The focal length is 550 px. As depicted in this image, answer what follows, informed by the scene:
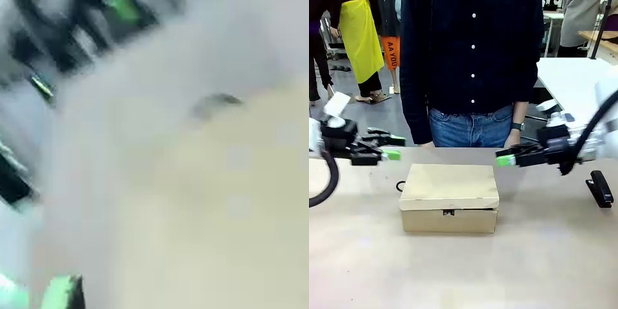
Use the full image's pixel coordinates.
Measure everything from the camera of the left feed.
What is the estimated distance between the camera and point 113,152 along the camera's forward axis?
635mm

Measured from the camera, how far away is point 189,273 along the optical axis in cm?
31.0

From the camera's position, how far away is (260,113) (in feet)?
1.285

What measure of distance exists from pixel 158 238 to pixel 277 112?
0.125 metres

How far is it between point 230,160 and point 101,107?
39.8cm

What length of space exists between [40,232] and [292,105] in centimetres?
33.3

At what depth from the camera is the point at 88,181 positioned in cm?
61.6

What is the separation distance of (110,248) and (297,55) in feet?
0.960

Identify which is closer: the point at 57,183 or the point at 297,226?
the point at 297,226

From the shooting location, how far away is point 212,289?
291 mm

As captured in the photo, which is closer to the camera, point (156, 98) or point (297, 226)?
point (297, 226)

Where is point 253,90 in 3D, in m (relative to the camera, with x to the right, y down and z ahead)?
(0.106, -0.069, 0.578)

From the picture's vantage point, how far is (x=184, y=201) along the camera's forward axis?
361mm

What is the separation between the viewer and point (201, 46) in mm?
721

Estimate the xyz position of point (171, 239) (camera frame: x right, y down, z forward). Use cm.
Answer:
(1.0, 5.3, 33.9)

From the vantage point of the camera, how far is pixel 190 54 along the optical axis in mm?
723

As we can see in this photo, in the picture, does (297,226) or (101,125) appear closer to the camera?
(297,226)
